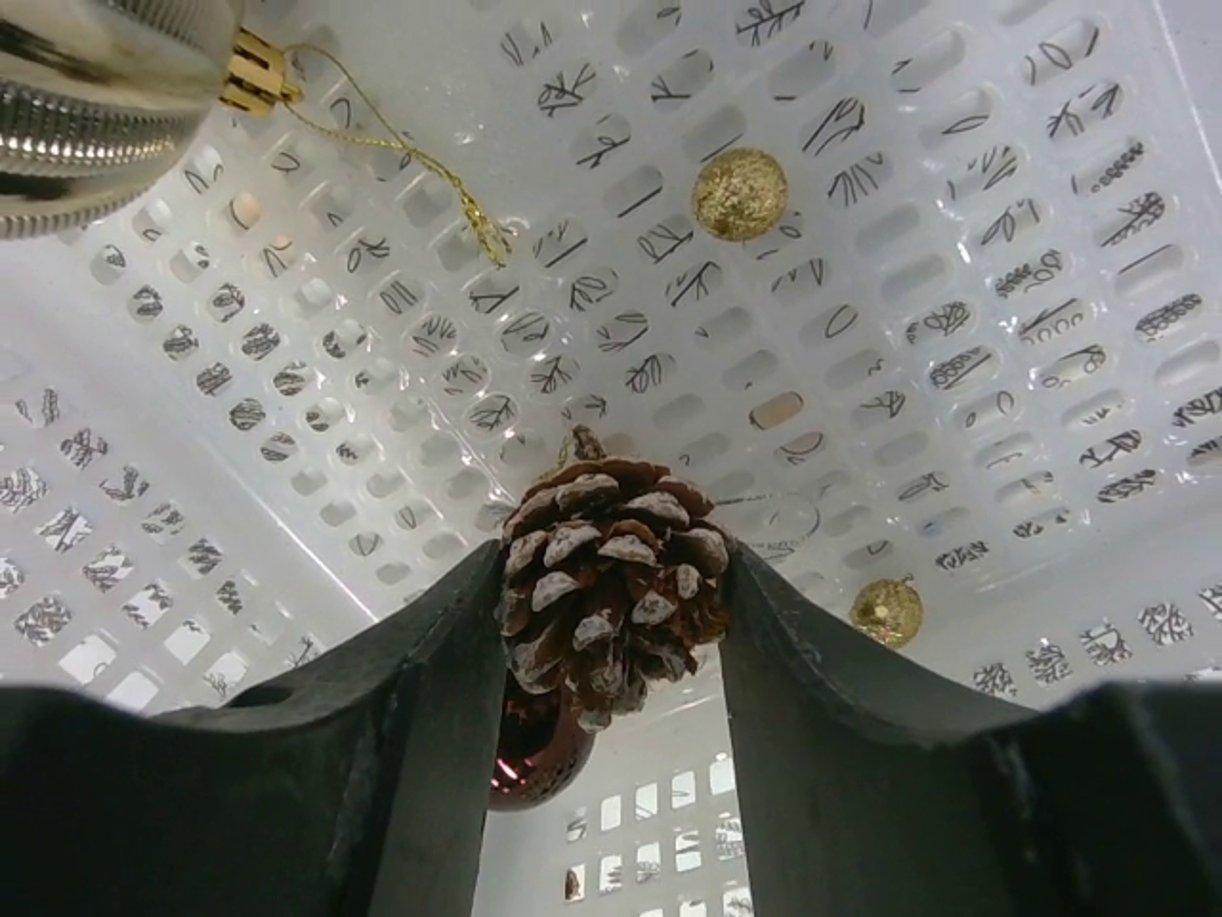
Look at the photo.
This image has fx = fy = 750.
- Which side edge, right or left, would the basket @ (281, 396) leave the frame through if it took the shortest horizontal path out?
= left
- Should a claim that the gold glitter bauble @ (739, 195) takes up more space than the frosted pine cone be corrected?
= yes
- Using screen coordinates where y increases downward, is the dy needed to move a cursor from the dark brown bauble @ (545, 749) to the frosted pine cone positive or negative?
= negative
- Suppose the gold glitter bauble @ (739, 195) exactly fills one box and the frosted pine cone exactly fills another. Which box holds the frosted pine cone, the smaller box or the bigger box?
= the bigger box
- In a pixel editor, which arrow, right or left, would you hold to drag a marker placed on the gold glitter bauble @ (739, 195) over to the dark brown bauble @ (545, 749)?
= left
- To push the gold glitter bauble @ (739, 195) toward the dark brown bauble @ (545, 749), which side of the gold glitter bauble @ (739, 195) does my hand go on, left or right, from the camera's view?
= right
